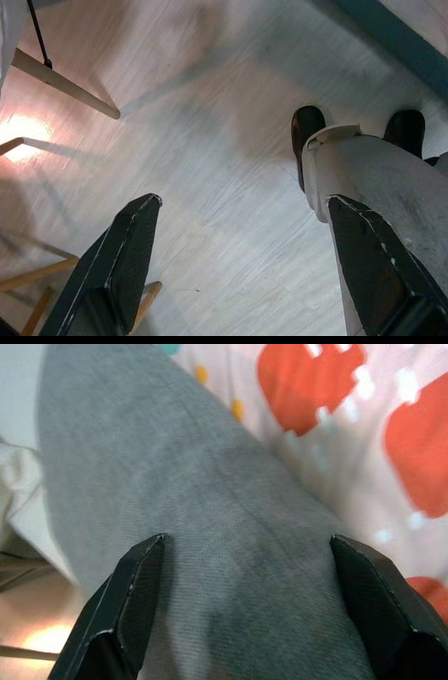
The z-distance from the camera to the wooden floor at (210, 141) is 638 mm.
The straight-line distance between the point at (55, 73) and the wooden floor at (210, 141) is 314 mm.
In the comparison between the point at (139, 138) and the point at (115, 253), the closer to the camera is the point at (115, 253).
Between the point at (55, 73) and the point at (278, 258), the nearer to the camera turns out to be the point at (55, 73).
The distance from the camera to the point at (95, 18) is 609 mm.
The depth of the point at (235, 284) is 739 mm.
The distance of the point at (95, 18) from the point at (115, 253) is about 684 mm.
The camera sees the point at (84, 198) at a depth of 730 mm.
